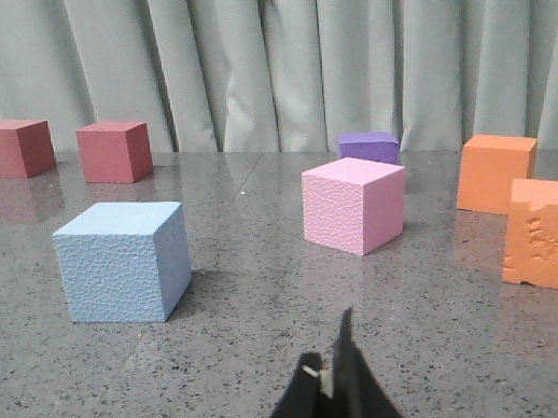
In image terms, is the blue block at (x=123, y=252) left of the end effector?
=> Yes.
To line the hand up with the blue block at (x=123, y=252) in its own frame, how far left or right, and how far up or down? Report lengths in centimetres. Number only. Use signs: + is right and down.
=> -12.2, 4.3
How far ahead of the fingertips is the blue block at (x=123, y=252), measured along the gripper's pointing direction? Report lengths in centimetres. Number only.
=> 19.4
